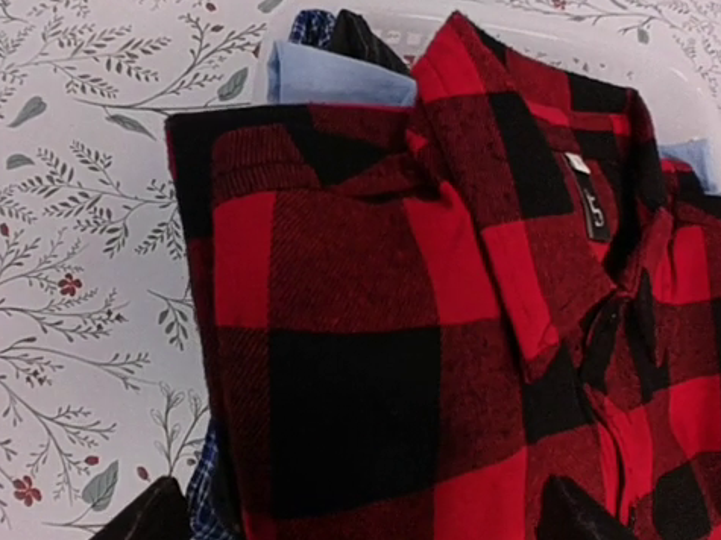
What left-right and up-down translation of the end effector aligns it with the cloth at pixel x=304, y=73, leaving depth alone in centimeters?
Answer: left 2.1, up 6.7
Teleop check — nudging the hand 7 cm forward, would it still be short of the cloth at pixel x=304, y=73? Write 1 for yes and 0 for no.
Answer: 1
